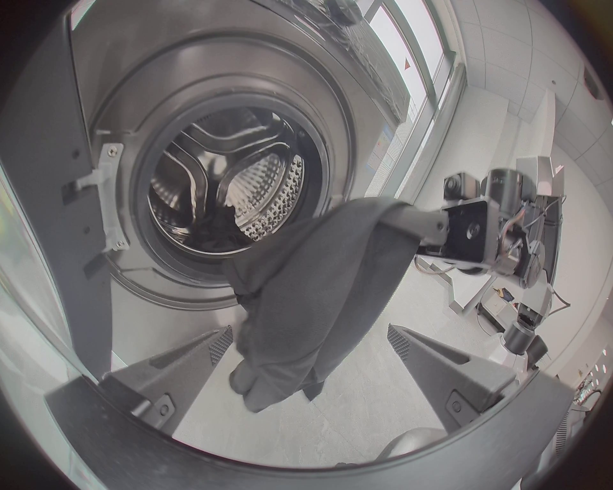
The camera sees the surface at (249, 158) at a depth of 45.7 centimeters.
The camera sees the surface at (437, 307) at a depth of 124.2 centimeters.
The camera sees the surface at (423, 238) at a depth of 11.9 centimeters.
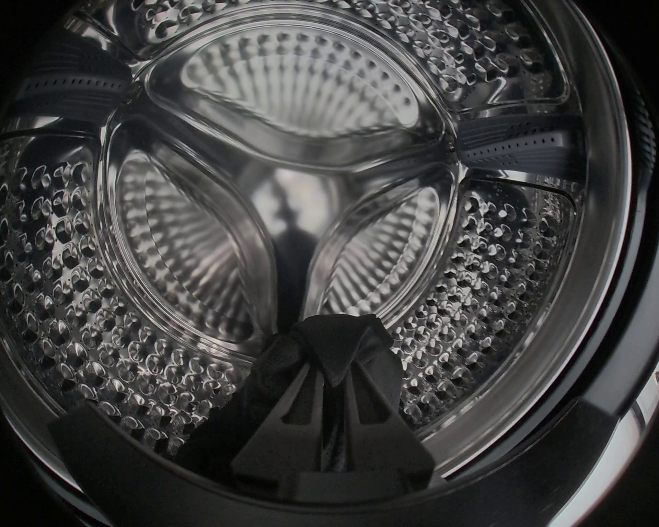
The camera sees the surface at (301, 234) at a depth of 18.2 centimeters.
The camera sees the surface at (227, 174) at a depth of 14.3 centimeters.
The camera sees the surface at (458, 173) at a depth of 19.5 centimeters.
